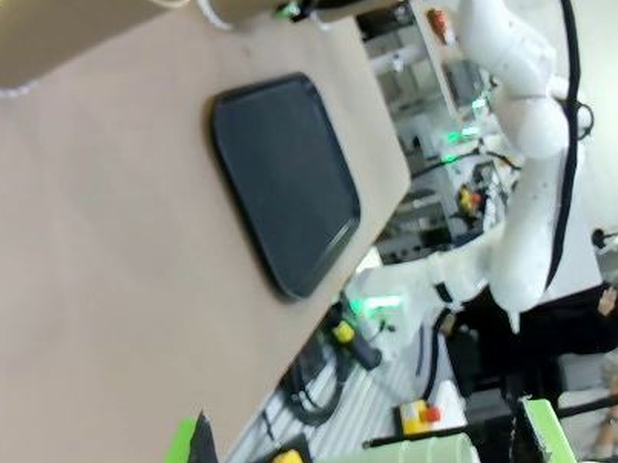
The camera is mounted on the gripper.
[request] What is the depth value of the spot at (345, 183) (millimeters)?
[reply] 908 mm
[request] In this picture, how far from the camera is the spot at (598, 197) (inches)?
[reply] 184.3 in
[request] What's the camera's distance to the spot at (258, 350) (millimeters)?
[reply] 580 mm
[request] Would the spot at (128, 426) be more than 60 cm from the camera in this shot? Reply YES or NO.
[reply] NO
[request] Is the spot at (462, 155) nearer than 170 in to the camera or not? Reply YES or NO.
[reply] YES
